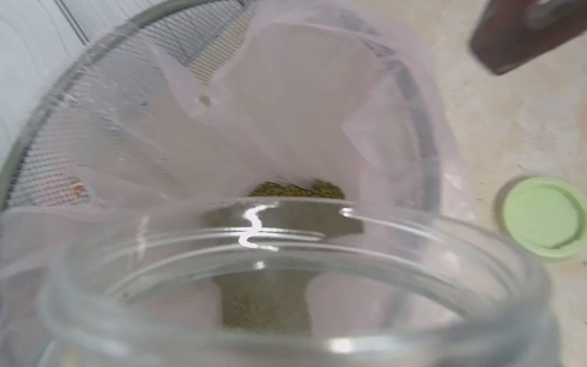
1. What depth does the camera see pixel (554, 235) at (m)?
0.391 meters
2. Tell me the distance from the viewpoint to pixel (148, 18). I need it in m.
0.255 meters
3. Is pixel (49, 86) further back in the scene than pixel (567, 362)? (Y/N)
N
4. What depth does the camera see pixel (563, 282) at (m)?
0.375 meters
